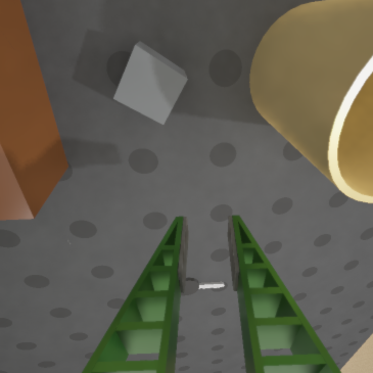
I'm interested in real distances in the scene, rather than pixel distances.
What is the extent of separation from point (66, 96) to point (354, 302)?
1.437ft

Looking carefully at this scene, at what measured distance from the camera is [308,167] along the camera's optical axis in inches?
7.01

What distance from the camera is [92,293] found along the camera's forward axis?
0.805ft

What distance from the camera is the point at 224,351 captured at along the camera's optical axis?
1.219ft

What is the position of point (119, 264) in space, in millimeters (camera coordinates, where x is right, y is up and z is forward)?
(-61, -72, 224)

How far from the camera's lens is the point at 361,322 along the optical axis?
0.374 metres

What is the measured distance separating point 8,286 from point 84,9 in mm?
232

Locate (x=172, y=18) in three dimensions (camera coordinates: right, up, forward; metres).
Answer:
(-0.007, 0.086, 0.120)

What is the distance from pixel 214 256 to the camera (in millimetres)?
231

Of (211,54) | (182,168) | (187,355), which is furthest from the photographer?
(187,355)

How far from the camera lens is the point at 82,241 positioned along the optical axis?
20.3 cm

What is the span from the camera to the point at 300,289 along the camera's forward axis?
287mm

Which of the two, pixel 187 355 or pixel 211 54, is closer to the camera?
pixel 211 54

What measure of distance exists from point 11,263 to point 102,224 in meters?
0.085

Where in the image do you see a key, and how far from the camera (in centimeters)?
(196,285), 25.0 centimeters

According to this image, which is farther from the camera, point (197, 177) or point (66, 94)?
point (197, 177)

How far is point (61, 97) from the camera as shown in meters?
0.139

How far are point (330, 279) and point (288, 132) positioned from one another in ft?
0.886

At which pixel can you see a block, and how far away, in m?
(150, 83), 0.113 m
